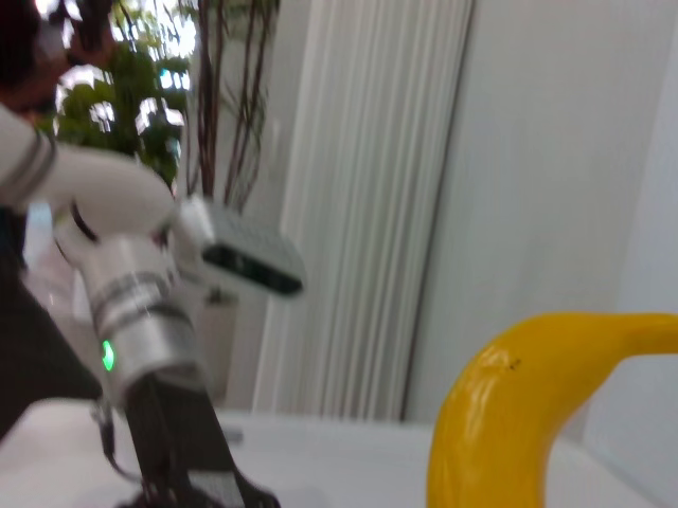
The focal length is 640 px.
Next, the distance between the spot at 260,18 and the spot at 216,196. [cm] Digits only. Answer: 55
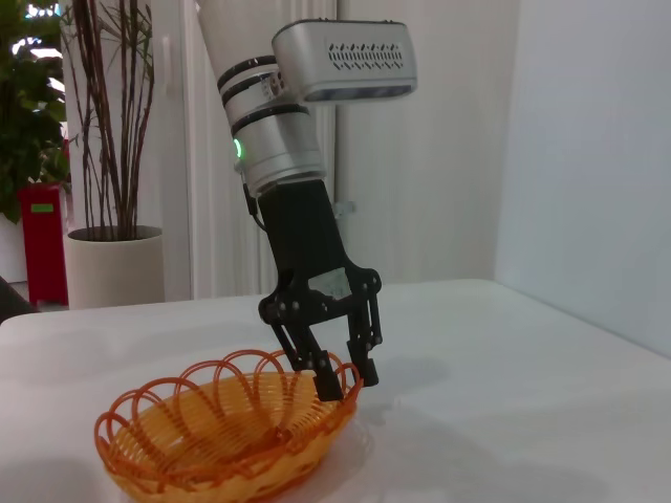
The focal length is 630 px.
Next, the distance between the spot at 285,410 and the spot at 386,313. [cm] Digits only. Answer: 27
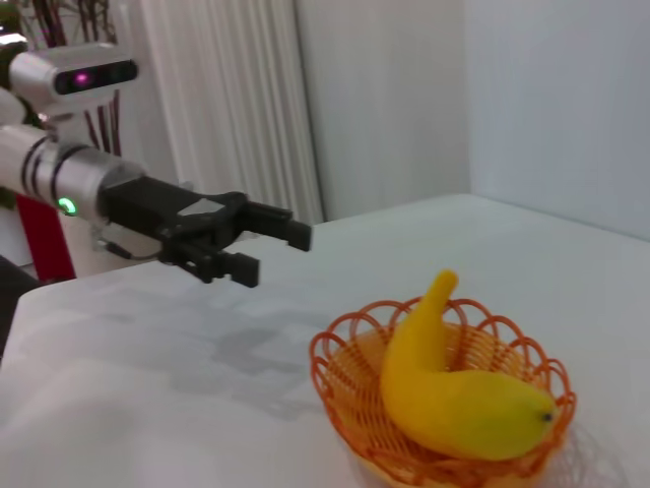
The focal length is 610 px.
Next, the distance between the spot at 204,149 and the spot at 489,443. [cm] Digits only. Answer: 164
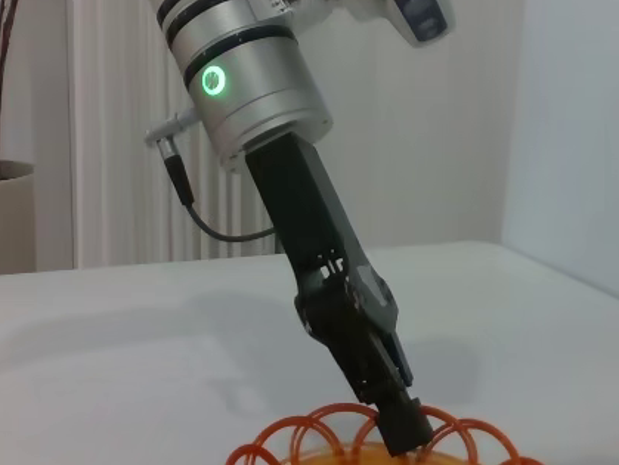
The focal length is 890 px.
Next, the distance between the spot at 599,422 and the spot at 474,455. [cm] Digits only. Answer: 14
